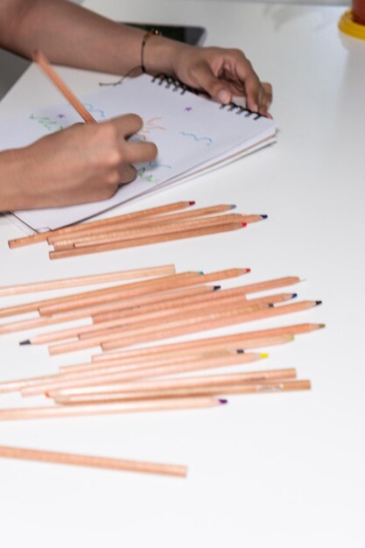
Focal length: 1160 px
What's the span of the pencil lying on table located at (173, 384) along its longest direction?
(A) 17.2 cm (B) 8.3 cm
(A)
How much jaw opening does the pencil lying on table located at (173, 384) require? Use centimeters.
0.7 cm
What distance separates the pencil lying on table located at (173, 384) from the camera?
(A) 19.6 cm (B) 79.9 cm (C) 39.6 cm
(B)
